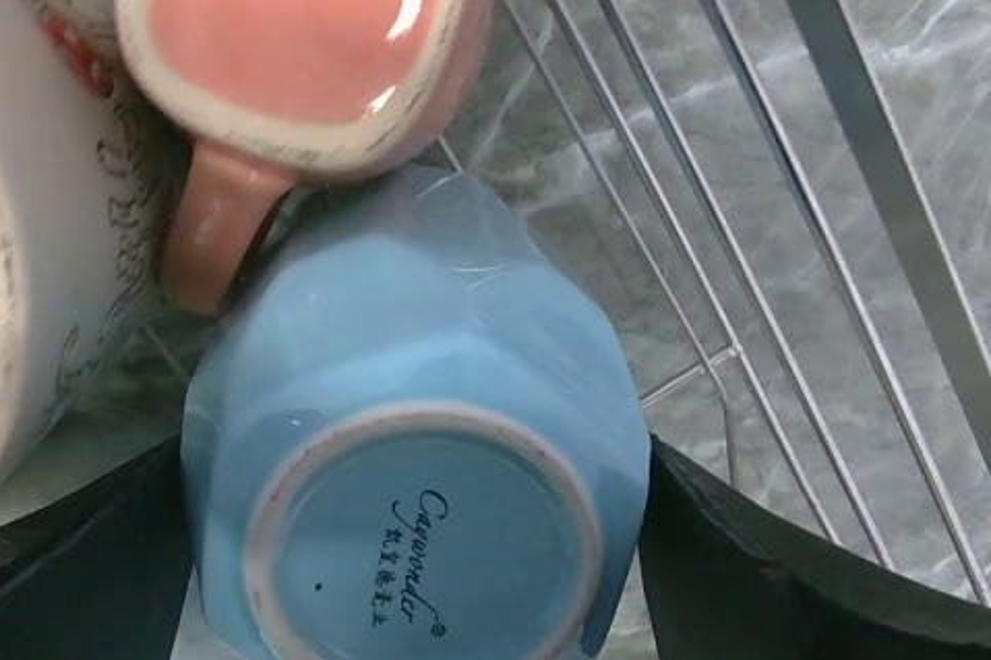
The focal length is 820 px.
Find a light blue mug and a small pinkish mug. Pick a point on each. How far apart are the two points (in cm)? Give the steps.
Light blue mug: pixel (416, 441), depth ≈ 10.1 cm
Small pinkish mug: pixel (307, 3), depth ≈ 10.3 cm
Difference across the image ≈ 5.7 cm
Depth difference = 10.3 - 10.1 = 0.2 cm
Total distance = √(difference across the image² + depth difference²) = √(5.7² + 0.2²) = 5.7 cm
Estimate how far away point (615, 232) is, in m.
0.24
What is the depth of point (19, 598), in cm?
8.6
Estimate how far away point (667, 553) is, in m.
0.12
